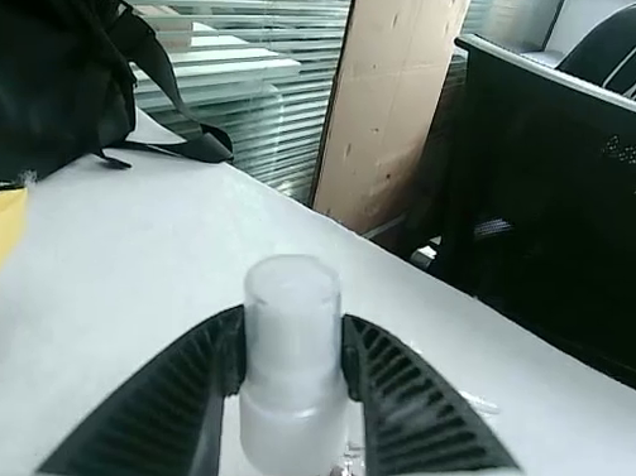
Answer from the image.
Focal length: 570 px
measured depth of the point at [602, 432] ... 41.6 centimeters.
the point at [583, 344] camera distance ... 62.3 centimeters.
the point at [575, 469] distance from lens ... 38.1 centimeters.
